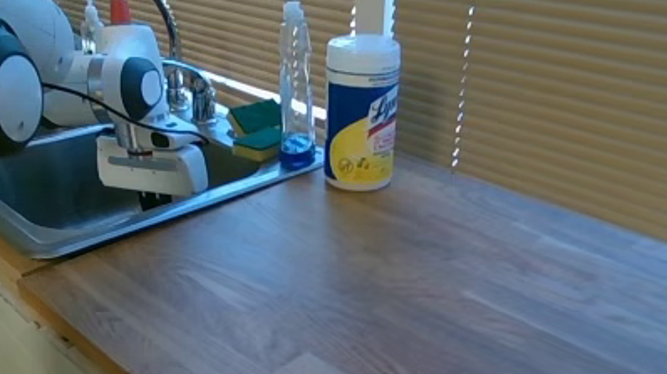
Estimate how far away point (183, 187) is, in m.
1.013
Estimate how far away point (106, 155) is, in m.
1.065
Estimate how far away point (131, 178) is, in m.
1.060
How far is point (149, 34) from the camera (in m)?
0.947
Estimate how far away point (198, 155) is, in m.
1.009
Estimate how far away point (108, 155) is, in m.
1.063
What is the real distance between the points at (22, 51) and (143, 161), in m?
0.503
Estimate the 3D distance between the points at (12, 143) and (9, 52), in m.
0.069
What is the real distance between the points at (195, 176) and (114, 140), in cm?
16.7
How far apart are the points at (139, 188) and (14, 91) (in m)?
0.552
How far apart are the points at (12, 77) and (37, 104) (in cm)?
3.7
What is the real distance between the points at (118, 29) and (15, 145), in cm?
45.9
